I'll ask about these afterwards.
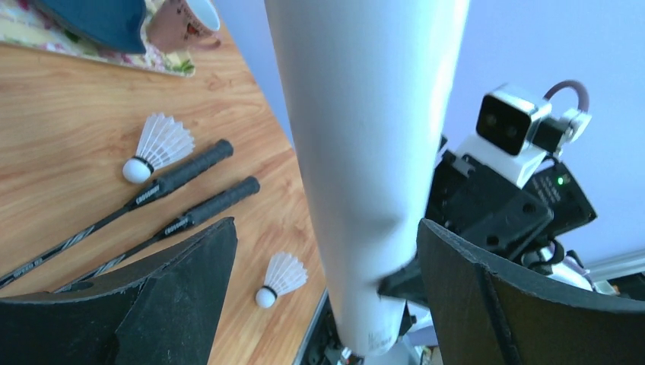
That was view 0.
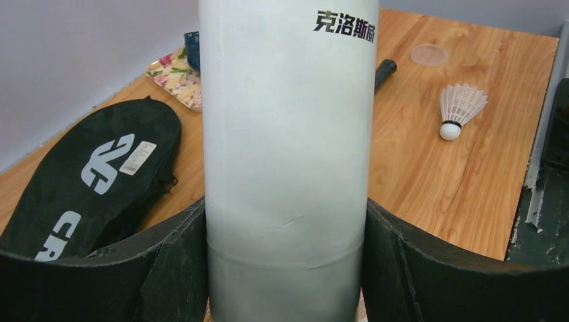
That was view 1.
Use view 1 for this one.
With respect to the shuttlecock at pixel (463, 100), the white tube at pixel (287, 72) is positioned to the left in the frame.
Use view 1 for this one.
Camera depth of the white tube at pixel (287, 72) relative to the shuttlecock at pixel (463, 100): closer.
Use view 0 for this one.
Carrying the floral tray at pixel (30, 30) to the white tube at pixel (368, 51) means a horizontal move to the right in the frame.
